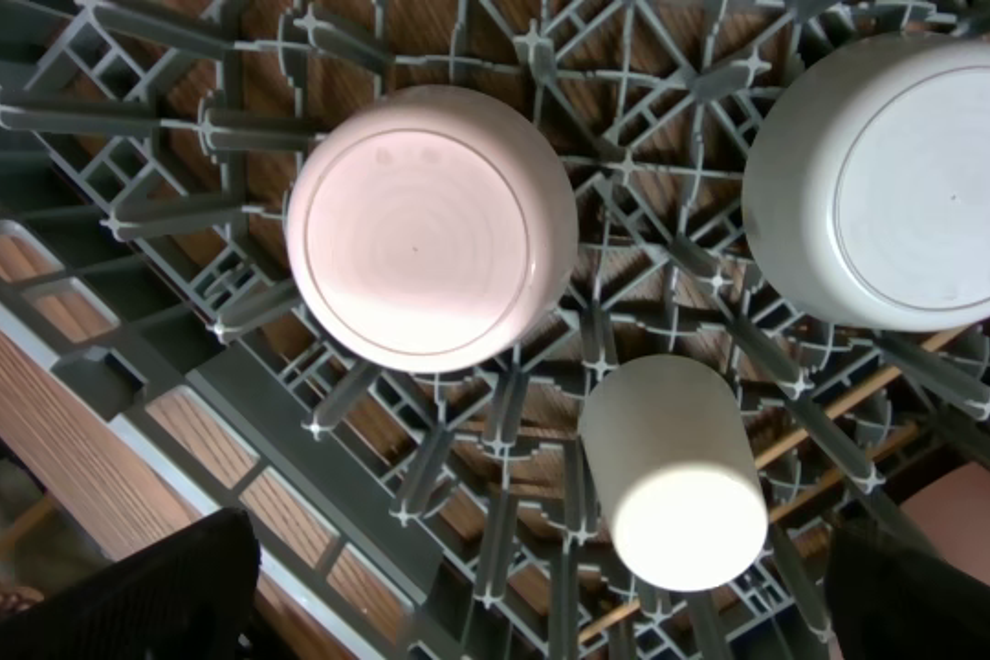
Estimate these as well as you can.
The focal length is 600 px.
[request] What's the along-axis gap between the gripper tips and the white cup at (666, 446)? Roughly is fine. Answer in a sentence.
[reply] Looking down the gripper's axis, the fingertips are behind the white cup at (666, 446) by 4in.
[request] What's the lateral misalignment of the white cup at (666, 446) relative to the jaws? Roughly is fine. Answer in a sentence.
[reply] Centering the tool tip on the white cup at (666, 446) calls for a sideways translation of 2in to the right.
